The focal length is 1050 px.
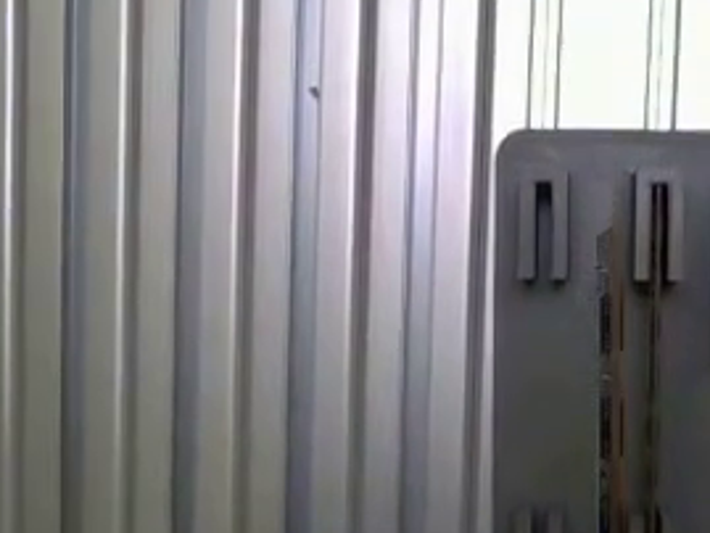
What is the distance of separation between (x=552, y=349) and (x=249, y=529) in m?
0.12

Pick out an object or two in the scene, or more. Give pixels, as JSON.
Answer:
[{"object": "ram", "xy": [613, 431]}]

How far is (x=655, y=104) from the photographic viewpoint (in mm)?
337

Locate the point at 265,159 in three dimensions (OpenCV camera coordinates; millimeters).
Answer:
(-28, -35, 362)

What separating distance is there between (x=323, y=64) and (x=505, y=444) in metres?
0.14

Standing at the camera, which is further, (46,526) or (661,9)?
(46,526)

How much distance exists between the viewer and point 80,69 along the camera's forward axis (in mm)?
376

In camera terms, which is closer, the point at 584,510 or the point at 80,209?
the point at 584,510

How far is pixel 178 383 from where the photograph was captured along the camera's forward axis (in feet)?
1.20

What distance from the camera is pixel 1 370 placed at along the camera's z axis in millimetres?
377

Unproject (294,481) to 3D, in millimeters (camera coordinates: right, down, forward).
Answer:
(-20, 73, 358)

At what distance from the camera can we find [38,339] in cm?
37.6

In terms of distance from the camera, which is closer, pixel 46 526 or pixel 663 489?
pixel 663 489

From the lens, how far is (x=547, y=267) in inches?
13.18

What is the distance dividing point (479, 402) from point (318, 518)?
6.8 cm

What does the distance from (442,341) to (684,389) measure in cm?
8.2

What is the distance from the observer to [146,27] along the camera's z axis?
37.1 cm

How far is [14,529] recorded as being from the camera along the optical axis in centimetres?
38.0
